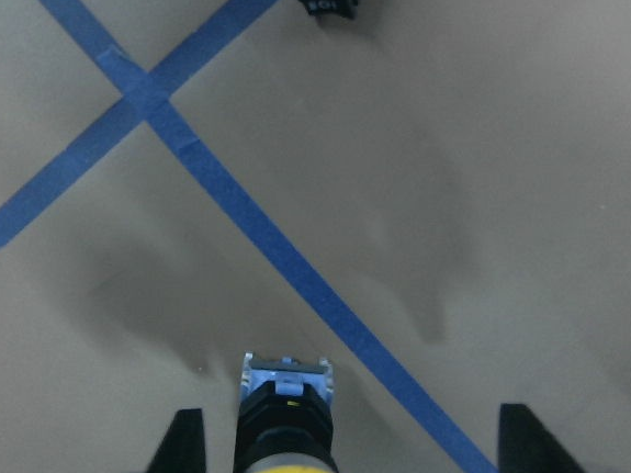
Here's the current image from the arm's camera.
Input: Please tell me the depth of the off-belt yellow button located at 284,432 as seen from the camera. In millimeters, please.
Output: Around 138 mm.
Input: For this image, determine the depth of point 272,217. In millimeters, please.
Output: Around 174 mm.
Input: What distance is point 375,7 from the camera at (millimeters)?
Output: Around 167 mm.
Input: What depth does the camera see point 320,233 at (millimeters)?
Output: Around 176 mm.
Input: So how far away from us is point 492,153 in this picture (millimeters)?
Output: Around 178 mm.
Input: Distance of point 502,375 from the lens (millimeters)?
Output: Around 190 mm.
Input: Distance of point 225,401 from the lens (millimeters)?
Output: Around 182 mm.
